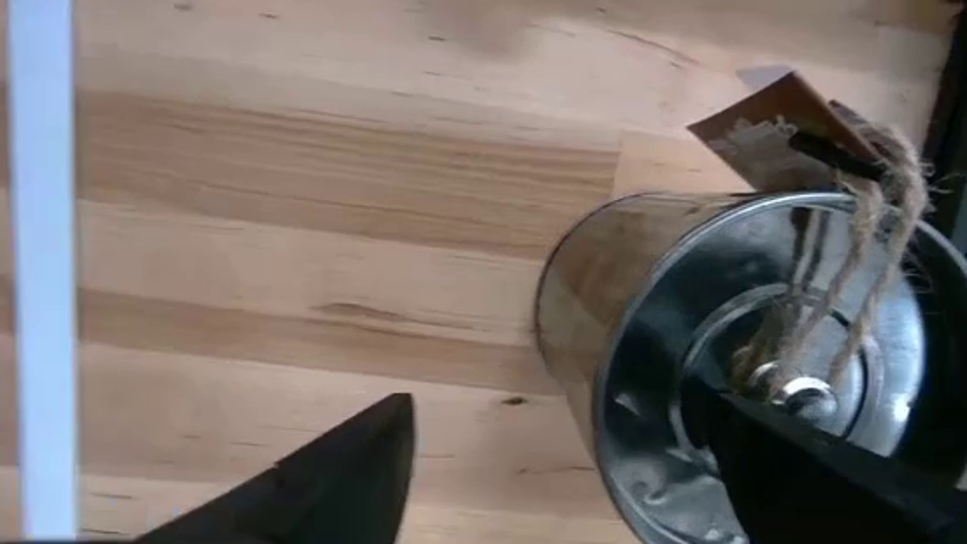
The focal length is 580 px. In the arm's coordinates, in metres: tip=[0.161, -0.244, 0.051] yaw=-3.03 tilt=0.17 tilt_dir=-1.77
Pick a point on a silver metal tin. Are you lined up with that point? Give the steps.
Silver metal tin: at (683, 318)
Going straight down, the gripper lands at: (551, 343)
Offset right in the picture ≈ 0.017 m
Offset up in the picture ≈ 0.020 m
Picture right, in the arm's axes = (cos(yaw), sin(yaw)) = (cos(-3.03), sin(-3.03)) = (-0.994, -0.111)
Picture up, in the arm's axes = (-sin(yaw), cos(yaw)) = (0.111, -0.994)
Move = offset right * picture right + offset up * picture up = 0.017 * (-0.994, -0.111) + 0.020 * (0.111, -0.994) = (-0.015, -0.022) m
New position = tip + move = (0.161, -0.244) + (-0.015, -0.022) = (0.146, -0.266) m
Distance to move = sqrt((-0.015)^2 + (-0.022)^2) = 0.027 m
Lined up (within 0.02 m)? 0.027 >= 0.02, so no
